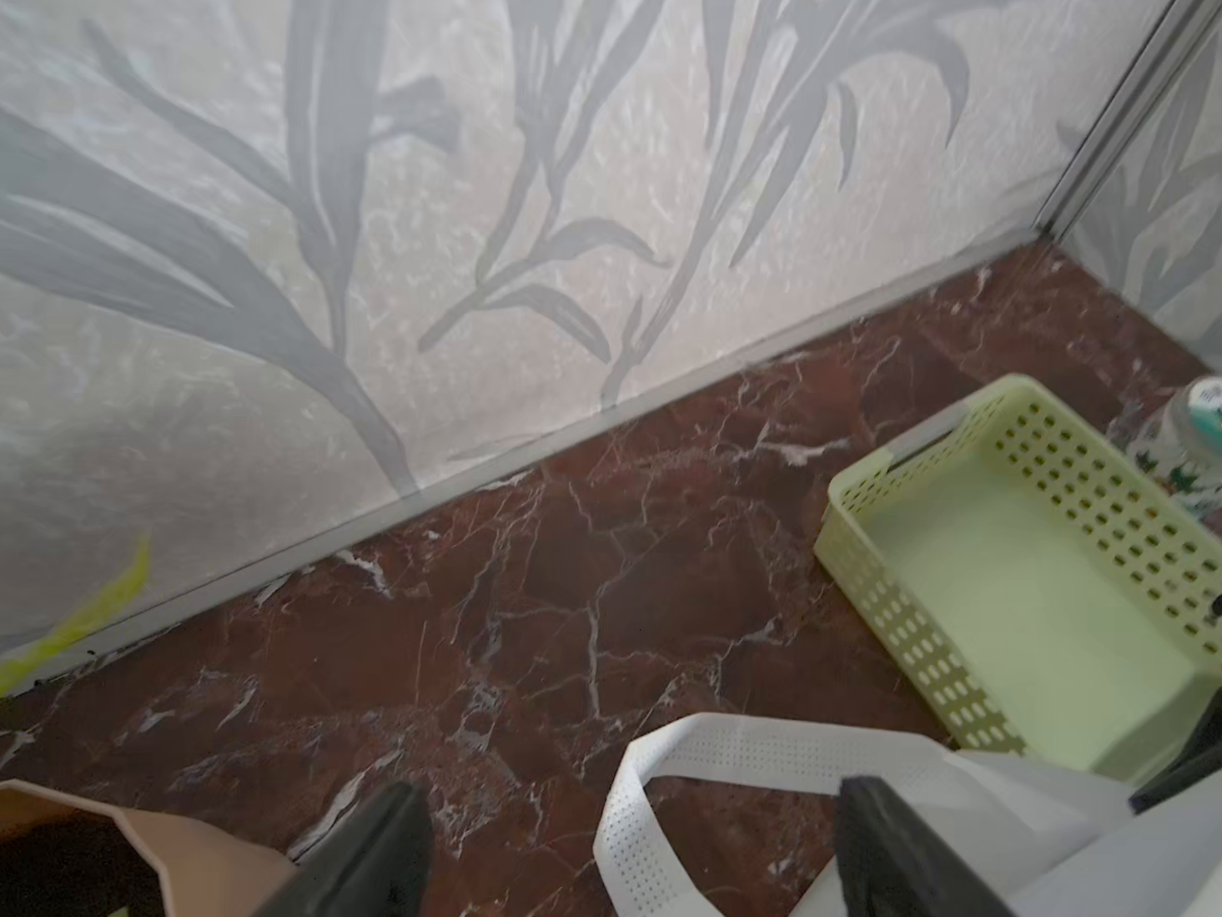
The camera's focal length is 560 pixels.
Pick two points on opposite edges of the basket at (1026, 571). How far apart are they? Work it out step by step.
True size ≈ 22.4 cm
Edge pixels: (925, 698), (1143, 476)
Apparent size = √((1143 − 925)² + (698 − 476)²) = 311 px
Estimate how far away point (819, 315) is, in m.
0.619
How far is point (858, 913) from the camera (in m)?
0.088
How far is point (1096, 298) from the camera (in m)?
0.617
